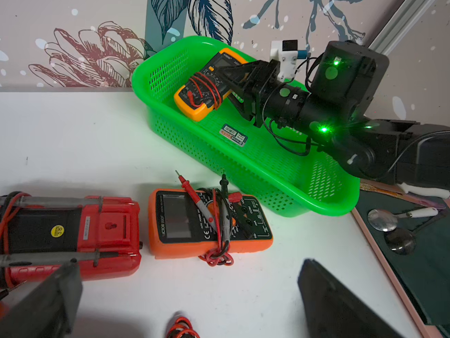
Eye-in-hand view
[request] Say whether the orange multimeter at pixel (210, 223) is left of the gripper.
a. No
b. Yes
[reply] a
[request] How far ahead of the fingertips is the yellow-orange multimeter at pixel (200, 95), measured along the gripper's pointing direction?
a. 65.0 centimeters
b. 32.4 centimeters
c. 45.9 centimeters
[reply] b
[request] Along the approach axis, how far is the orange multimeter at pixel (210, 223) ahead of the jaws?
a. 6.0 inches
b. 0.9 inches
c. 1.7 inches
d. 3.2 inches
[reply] a
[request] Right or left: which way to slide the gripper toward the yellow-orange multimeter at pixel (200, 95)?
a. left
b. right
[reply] b
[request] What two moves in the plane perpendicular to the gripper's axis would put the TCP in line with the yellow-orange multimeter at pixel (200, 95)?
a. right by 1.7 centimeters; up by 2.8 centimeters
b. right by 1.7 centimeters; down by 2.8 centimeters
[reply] b
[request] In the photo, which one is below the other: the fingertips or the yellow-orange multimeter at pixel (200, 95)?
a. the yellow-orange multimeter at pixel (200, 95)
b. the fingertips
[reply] b
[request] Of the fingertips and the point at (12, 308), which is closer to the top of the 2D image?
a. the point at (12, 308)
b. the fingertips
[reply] b
